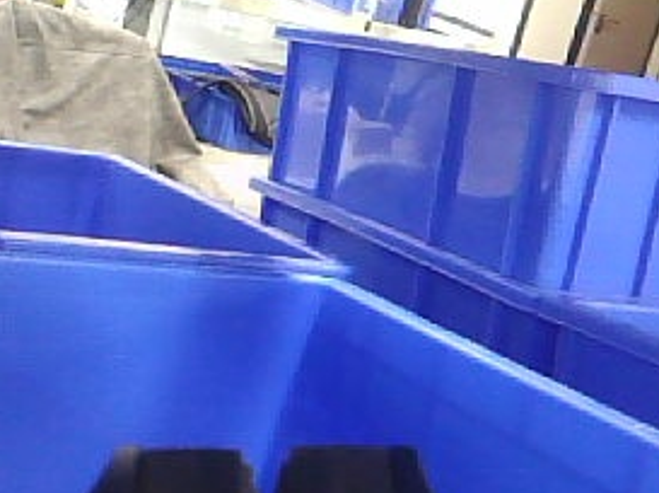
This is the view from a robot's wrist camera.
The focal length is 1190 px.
Input: For this image, determine the depth of the spot at 587,177. Tell me briefly.
Output: Depth: 0.812 m.
Input: Determine whether the spot at 109,426 is located at a distance greater than 0.3 m from the camera. (yes/no)
Output: yes
Input: The spot at 599,491: more than 0.21 m from the lens or not? (yes/no)
Output: yes
Input: What distance is the spot at 189,329 from the camera at? Tell me briefly.
Output: Looks like 0.674 m.
Input: Distance from the spot at 587,177 to the spot at 109,426? Tell me briefly.
Output: Estimated: 0.360 m.
